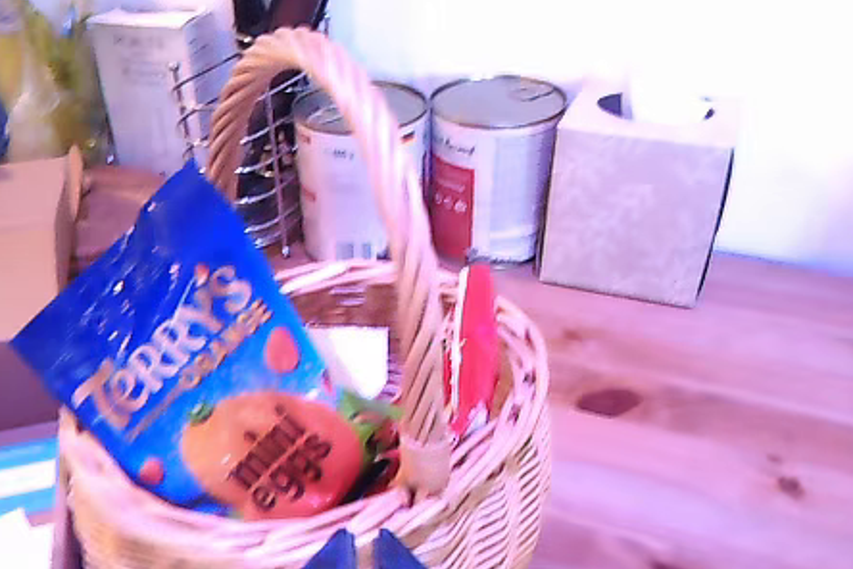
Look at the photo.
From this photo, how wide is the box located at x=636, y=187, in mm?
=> 113
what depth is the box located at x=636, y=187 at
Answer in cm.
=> 58.8
